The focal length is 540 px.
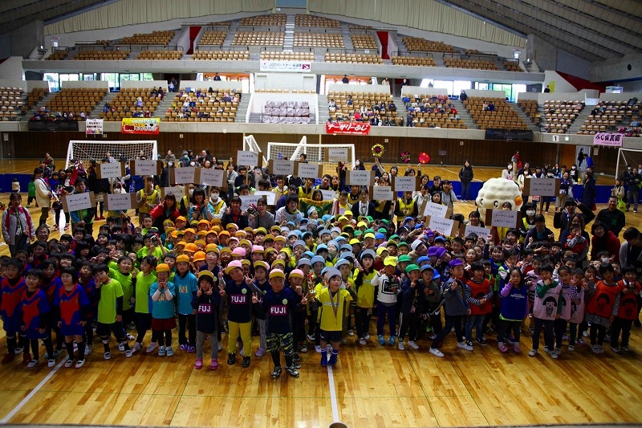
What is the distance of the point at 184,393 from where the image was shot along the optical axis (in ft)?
21.6

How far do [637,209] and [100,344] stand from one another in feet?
61.7

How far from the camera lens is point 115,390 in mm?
6613

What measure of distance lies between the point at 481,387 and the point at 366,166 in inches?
903

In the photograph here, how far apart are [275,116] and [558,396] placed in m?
26.4

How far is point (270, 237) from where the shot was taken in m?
8.53

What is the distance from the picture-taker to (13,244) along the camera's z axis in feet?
33.6

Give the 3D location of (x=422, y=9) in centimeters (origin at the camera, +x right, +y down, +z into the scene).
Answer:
(812, -1636, 4322)

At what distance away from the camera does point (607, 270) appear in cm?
762

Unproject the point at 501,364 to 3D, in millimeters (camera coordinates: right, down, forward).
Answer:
(2519, 2100, 7523)

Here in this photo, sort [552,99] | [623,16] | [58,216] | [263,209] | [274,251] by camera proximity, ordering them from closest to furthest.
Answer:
[274,251] → [263,209] → [58,216] → [623,16] → [552,99]

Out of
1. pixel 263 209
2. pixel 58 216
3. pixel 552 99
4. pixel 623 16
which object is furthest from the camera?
pixel 552 99

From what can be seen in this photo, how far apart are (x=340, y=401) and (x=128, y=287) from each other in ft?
10.9

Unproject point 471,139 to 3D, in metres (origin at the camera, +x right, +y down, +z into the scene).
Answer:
(8.86, -4.39, 31.81)

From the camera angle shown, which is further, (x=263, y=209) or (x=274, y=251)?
(x=263, y=209)

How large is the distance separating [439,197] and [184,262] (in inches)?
227

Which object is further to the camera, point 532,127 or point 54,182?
point 532,127

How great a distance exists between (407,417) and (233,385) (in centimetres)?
218

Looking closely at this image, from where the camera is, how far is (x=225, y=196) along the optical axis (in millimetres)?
12648

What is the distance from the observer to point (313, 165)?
12.4 m

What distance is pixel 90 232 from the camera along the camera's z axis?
10.8 meters

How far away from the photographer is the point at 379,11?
44.4 metres
